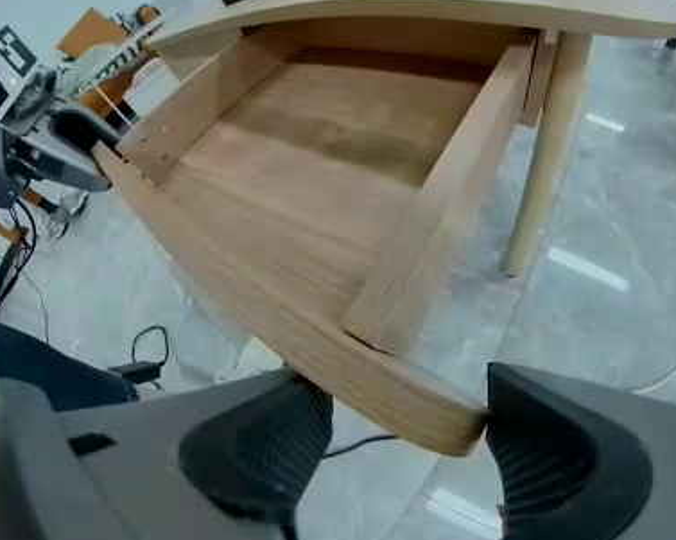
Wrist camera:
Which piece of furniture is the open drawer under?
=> Table
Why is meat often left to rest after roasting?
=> Resting lets the juices settle back through the meat so it stays moist when cut.
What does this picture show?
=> A robot gripper is at the front edge of an open, empty wooden drawer under a table, with a shiny grey floor below.
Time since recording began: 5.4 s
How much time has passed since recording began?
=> 5.4 seconds have passed since recording began.
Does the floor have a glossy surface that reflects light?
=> Yes, the floor is glossy and shows bright reflections.
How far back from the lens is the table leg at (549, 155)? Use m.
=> 0.216
